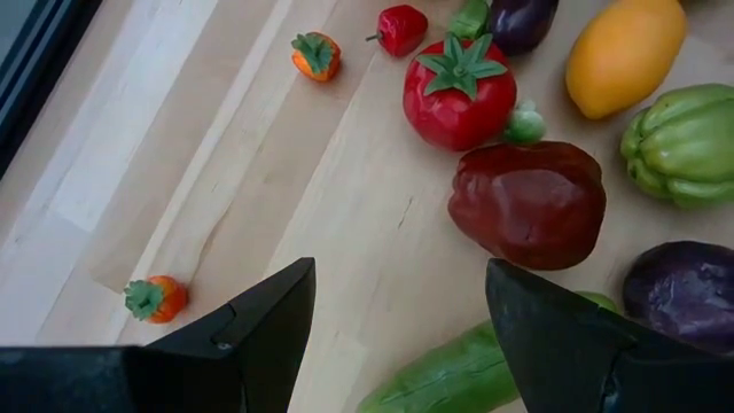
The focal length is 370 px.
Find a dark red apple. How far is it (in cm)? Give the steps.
Pixel: (528, 205)
Edges: (447, 205), (604, 205)
Apparent size = 604 - 447 = 157 px
Real size ~ 8.2 cm
Depth = focal length * real size / apparent size = 370 * 8.2 / 157 = 19.3 cm
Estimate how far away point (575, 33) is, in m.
0.269
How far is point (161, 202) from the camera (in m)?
0.292
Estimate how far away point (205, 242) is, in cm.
28.3
